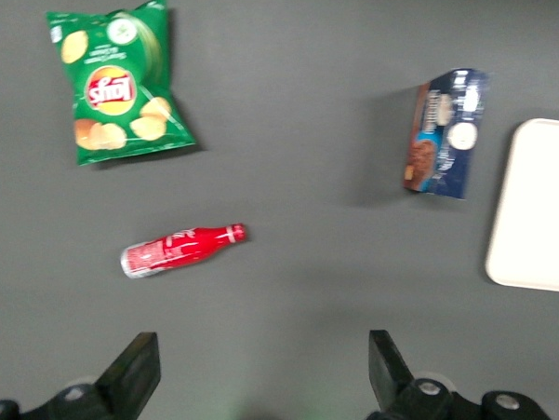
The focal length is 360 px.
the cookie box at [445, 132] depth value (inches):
16.5
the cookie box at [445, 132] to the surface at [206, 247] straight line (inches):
13.6
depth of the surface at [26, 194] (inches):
21.0
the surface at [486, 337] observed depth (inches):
22.6
